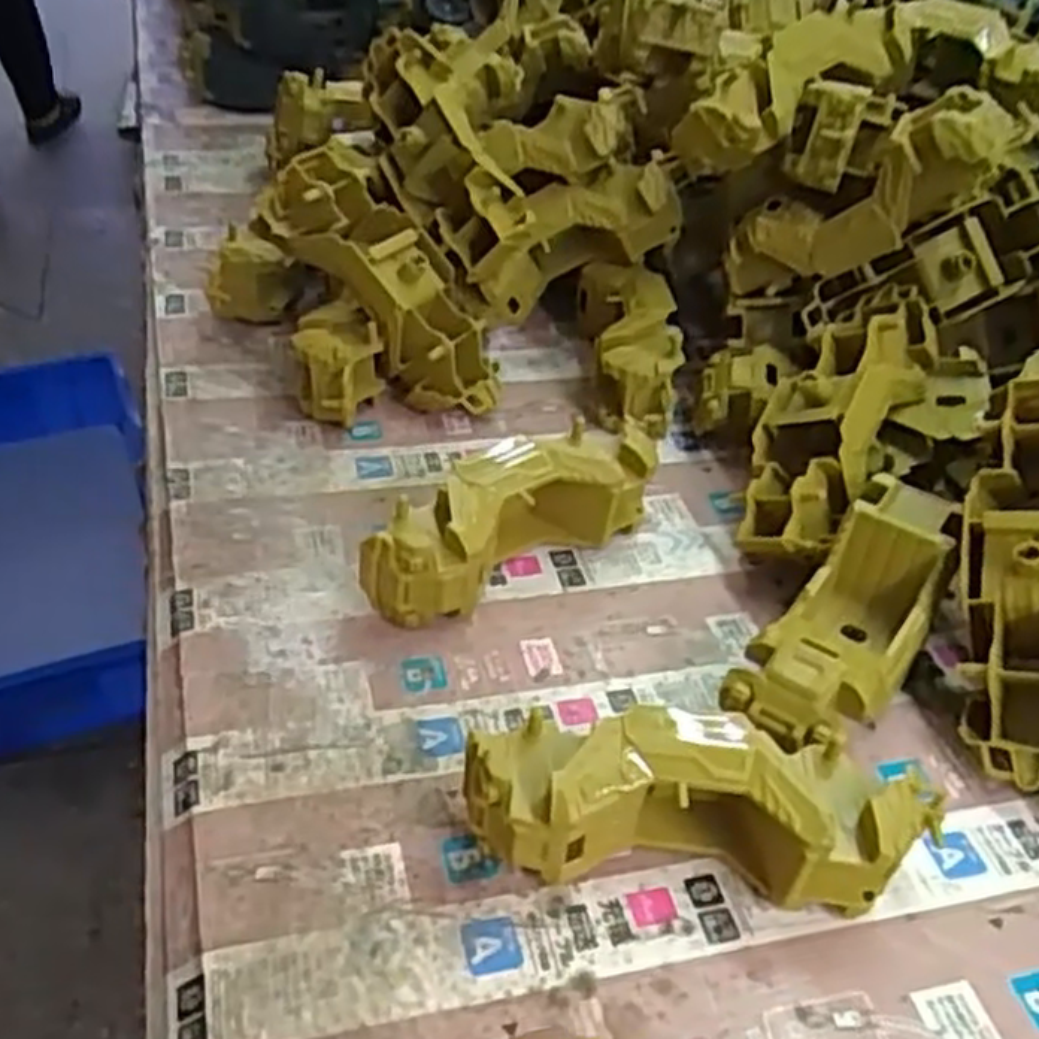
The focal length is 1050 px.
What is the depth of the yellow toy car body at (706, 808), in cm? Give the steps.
Opposite edges: (463, 777), (937, 830)
Real span ≈ 17.7 cm
Span in the image = √((937 − 463)² + (830 − 777)²) = 477 px
Distance from the camera = focal length × real span / span in the image = 1050 × 17.7 / 477 = 39.0 cm
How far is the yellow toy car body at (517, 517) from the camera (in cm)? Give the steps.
Opposite edges: (359, 586), (654, 440)
Real span ≈ 16.1 cm
Span in the image = √((654 − 359)² + (586 − 440)²) = 329 px
Distance from the camera = focal length × real span / span in the image = 1050 × 16.1 / 329 = 51.4 cm
